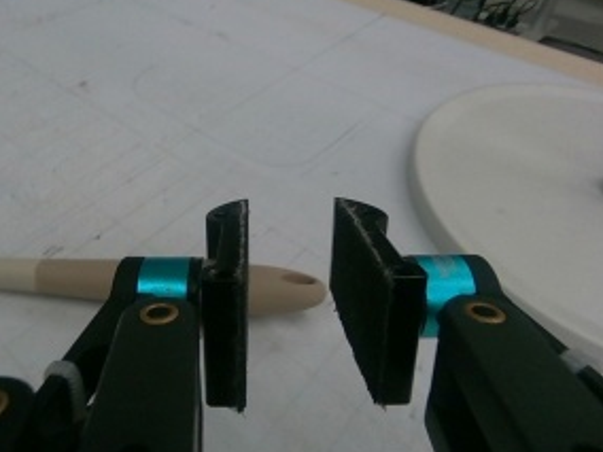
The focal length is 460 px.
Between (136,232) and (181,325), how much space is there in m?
0.161

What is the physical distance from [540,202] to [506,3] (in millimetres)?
2110

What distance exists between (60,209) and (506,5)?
87.02 inches

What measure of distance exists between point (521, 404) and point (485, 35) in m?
0.411

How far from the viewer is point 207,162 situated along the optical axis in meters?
0.253

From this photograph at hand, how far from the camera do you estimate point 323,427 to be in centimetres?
16.5

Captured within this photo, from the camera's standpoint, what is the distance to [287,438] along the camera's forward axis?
6.32 inches

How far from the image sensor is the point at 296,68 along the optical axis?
1.091 feet

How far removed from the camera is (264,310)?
18.3 centimetres

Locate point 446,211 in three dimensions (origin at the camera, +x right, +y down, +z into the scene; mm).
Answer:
(68, -7, 230)

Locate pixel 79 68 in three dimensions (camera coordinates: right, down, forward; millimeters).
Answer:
(-156, -111, 307)

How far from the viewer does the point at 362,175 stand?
0.855 ft

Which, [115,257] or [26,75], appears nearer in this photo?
[115,257]

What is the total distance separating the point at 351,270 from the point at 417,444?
102mm

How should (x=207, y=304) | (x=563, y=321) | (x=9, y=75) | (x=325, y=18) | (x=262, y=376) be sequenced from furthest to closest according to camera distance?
(x=325, y=18) → (x=9, y=75) → (x=563, y=321) → (x=262, y=376) → (x=207, y=304)

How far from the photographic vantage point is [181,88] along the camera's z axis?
0.992ft

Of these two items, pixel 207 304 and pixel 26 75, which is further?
pixel 26 75

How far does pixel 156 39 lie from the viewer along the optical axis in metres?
0.345

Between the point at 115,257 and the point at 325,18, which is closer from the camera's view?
the point at 115,257

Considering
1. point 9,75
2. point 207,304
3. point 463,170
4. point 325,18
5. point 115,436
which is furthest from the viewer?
point 325,18

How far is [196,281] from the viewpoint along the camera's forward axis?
0.260ft

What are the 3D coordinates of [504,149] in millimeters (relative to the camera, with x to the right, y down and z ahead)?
(111, -42, 270)
